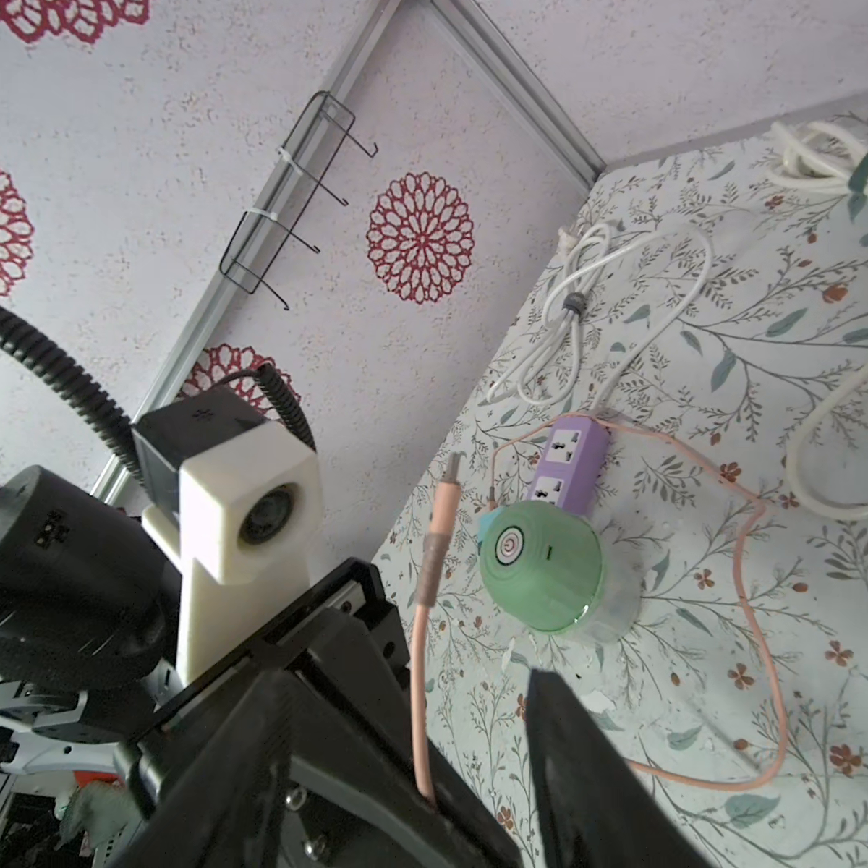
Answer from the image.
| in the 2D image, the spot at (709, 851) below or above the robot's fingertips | below |
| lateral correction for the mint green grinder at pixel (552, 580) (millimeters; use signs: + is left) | -98 |
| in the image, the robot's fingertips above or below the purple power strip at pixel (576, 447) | below |
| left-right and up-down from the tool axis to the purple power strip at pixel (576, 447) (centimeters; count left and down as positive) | (-15.9, 14.0) |
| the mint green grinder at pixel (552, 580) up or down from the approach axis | down |
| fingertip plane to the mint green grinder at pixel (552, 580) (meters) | 0.195 |
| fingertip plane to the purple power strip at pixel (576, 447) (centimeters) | 35.2 |
